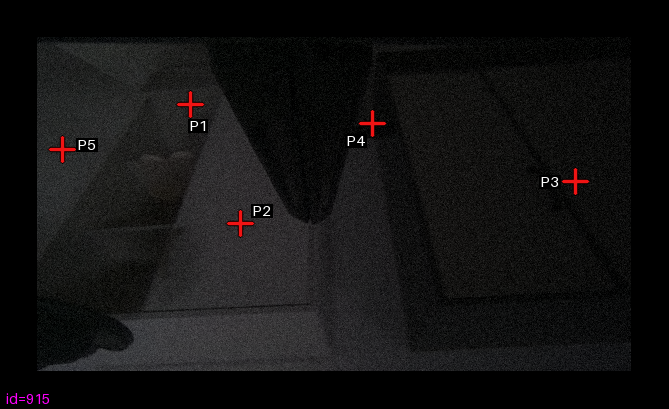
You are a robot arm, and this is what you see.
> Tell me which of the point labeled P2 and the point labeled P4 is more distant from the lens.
Probably the point labeled P4.
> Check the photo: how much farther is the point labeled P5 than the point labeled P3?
Depth difference is 11.6 centimetres.
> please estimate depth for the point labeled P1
The depth is 93.9 centimetres.
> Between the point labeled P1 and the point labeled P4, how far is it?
~65.2 centimetres
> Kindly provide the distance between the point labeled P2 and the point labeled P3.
I'd say 64.4 centimetres.
